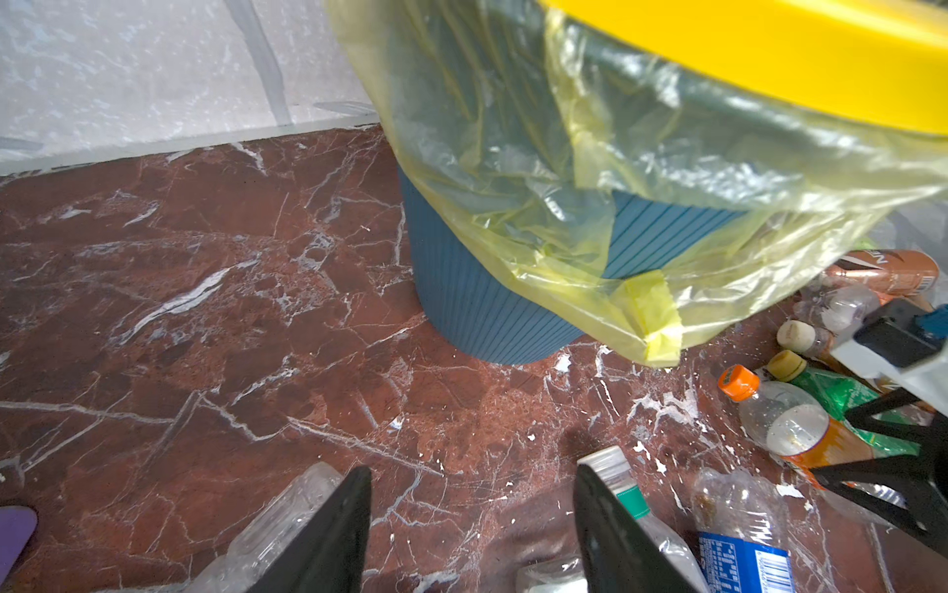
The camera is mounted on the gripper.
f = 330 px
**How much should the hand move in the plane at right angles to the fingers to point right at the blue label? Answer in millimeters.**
Right: 202 mm, down: 190 mm

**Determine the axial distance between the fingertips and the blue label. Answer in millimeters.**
70 mm

